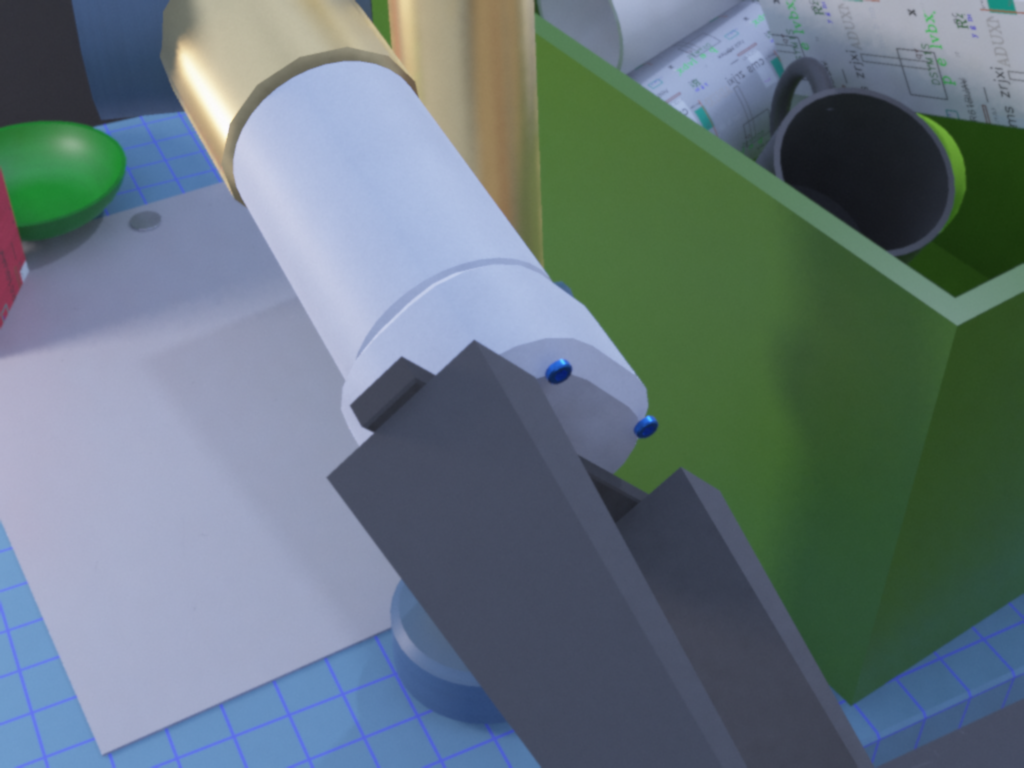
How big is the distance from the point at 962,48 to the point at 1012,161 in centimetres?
19.8

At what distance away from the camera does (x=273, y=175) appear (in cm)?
30.2

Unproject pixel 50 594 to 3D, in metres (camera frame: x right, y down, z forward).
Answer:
(-0.220, 0.100, 0.684)

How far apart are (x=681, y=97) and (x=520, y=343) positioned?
0.506 meters

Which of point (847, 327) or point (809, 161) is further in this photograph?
point (809, 161)

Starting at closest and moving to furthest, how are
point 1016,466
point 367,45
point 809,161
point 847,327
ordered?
1. point 367,45
2. point 847,327
3. point 1016,466
4. point 809,161

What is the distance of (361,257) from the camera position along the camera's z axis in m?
0.279

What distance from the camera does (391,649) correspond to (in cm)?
66.3

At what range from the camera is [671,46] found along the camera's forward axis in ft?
2.498

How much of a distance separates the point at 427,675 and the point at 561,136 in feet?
0.821

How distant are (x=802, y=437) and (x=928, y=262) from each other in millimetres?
333

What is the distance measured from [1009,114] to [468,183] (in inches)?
17.06

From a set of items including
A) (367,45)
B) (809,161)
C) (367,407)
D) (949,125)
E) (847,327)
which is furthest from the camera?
(949,125)

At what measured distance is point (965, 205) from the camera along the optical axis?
2.828 feet

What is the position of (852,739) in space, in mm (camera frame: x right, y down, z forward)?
(61, 64, 258)

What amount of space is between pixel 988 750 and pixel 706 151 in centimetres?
128.7

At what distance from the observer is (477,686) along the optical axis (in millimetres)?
609

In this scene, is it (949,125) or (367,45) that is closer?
(367,45)

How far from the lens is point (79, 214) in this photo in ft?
2.846

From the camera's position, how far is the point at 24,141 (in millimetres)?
940

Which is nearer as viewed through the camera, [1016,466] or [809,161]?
[1016,466]

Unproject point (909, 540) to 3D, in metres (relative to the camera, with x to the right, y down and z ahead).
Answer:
(0.159, 0.063, 0.573)

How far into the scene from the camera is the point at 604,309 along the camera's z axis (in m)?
0.688
